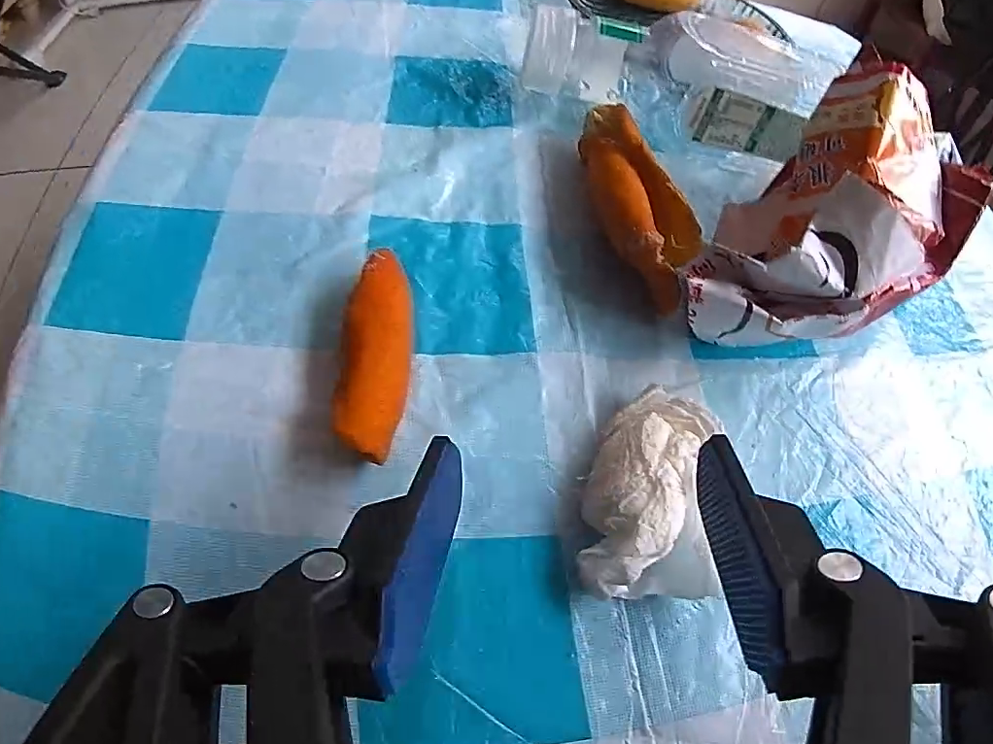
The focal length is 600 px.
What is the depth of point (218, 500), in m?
0.128
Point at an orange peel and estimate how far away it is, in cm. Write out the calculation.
Pixel: (375, 371)
Edge pixels: (339, 351), (413, 361)
Span in the image = sqrt((413 - 339)^2 + (361 - 351)^2) = 75 px
Real span: about 2.0 cm
Distance = focal length * real span / span in the image = 600 * 2.0 / 75 = 16.0 cm
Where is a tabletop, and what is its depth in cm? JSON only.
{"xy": [268, 272], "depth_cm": 17.4}
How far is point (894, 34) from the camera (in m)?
1.249
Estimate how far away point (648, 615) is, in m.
0.140
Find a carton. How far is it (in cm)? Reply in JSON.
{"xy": [739, 121], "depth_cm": 24.6}
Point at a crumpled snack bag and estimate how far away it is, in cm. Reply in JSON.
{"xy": [861, 214], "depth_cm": 16.5}
